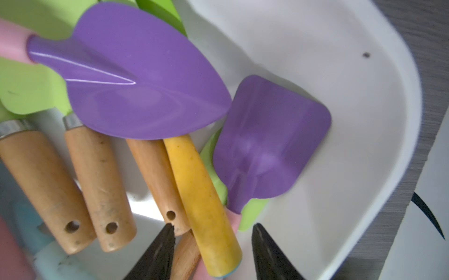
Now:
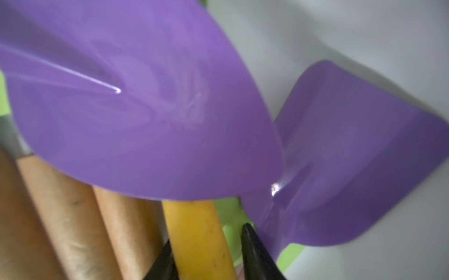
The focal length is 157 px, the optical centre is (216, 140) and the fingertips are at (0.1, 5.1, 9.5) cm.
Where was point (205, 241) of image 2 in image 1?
[202, 180]
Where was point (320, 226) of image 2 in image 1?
[270, 183]
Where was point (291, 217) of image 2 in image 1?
[250, 179]
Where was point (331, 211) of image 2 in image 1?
[277, 174]
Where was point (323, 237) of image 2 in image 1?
[273, 191]
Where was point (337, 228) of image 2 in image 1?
[280, 185]
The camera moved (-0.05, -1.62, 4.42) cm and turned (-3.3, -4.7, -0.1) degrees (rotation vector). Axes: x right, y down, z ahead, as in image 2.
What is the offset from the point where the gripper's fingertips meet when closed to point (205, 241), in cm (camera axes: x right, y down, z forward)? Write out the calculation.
Match in image 1: (202, 180)
Lens distortion: small
Corrected for the turn = (202, 180) rotated by (3.3, 4.7, 0.1) degrees = (215, 170)
Parallax in y = 170 - 241 = -71 px
Pixels from centre = 170 - 140 = 30 px
Depth = (focal length × move down - pixels from centre × move ahead) / parallax = (157 × (-1.62) - 30 × 4.42) / (-71) = (-254.34 - 132.6) / (-71) = -386.94 / (-71) = 5.4 cm
Right of the camera ≈ -0.4 cm
Down from the camera ≈ 3.2 cm
Offset = (right, down, depth) - fingertips = (-0.4, 3.2, 5.4) - (0.1, 5.1, 9.5) = (-0.5, -1.9, -4.1) cm
If I closed now, would that point be between the fingertips? no
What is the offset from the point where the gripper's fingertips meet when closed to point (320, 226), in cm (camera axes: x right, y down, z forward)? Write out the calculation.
Match in image 1: (270, 183)
Lens distortion: small
Corrected for the turn = (270, 183) rotated by (3.3, 4.7, 0.1) degrees = (284, 175)
Parallax in y = 175 - 226 = -51 px
Pixels from centre = 175 - 140 = 35 px
Depth = (focal length × move down - pixels from centre × move ahead) / parallax = (157 × (-1.62) - 35 × 4.42) / (-51) = (-254.34 - 154.7) / (-51) = -409.04 / (-51) = 8.0 cm
Right of the camera ≈ 5.4 cm
Down from the camera ≈ 4.1 cm
Offset = (right, down, depth) - fingertips = (5.4, 4.1, 8.0) - (0.1, 5.1, 9.5) = (5.3, -1.0, -1.5) cm
If I closed now, would that point be between the fingertips? no
